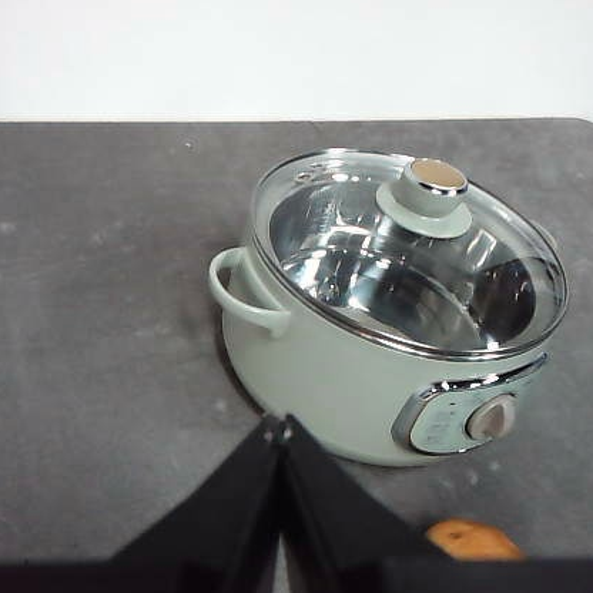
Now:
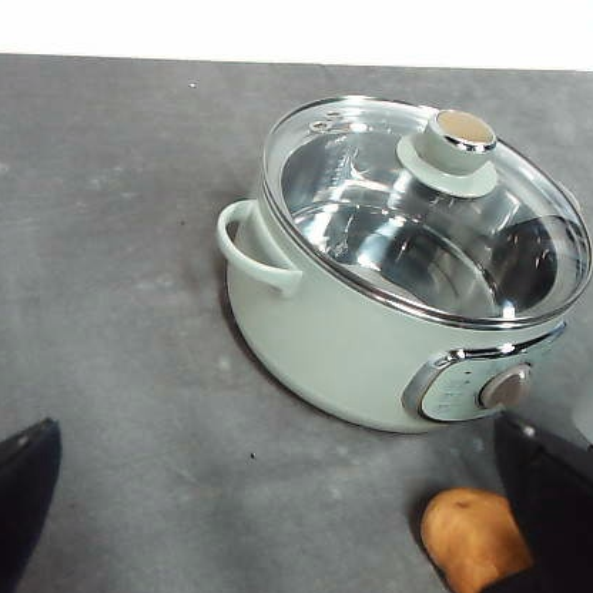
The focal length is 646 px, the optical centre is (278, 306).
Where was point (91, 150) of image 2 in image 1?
[92, 208]
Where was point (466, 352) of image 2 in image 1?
[450, 384]
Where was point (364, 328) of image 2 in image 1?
[350, 364]
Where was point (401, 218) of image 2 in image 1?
[386, 261]
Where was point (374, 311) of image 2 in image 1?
[360, 347]
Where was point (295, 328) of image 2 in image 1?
[286, 367]
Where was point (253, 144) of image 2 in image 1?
[246, 197]
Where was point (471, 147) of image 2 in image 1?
[444, 191]
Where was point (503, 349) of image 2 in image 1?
[486, 380]
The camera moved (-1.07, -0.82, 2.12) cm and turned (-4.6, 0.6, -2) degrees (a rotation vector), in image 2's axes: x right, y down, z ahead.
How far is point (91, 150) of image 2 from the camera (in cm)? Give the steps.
Match in image 1: (92, 208)
Lens distortion: small
Corrected for the turn = (92, 208) rotated by (4.6, -0.6, 2) degrees = (86, 147)
Disparity in x = 86 - 91 = -5 px, too small to triangulate
Depth by eye ≈ 61.7 cm
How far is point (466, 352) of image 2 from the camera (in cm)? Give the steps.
Match in image 1: (450, 384)
Lens distortion: small
Corrected for the turn = (450, 384) rotated by (4.6, -0.6, 2) degrees = (440, 337)
Disparity in x = 440 - 466 = -26 px
Pixels from centre = 440 - 278 = 162 px
Depth = (focal length · move right - pixels from centre · move ahead) / disparity = (646 · (-1.07) - 162 · 2.12) / (-26) = (-691.22 - 343.44) / (-26) = -1034.66 / (-26) = 39.8 cm
